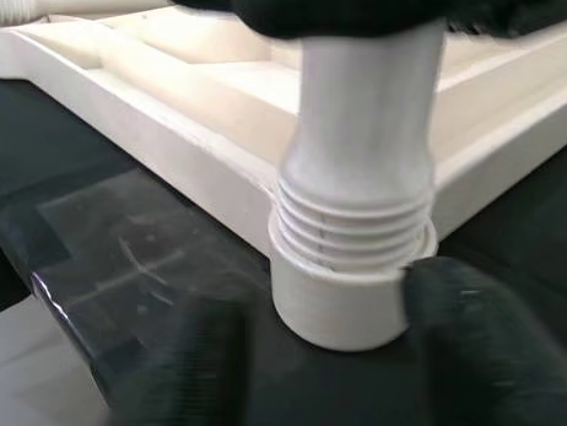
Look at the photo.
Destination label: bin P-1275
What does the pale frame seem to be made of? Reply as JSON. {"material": "plastic"}
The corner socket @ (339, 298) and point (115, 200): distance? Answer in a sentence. The distance from the corner socket @ (339, 298) to point (115, 200) is 4.8 in.
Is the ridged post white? Yes, it's white.
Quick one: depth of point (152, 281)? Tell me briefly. By my estimate, point (152, 281) is 6.6 in from the camera.
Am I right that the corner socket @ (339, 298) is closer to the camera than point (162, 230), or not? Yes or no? Yes.
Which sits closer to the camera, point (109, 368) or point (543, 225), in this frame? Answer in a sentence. Measured from the camera, the closer of point (109, 368) and point (543, 225) is point (109, 368).
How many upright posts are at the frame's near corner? There is one upright post at the near corner.
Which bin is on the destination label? The destination label says bin P-1275.
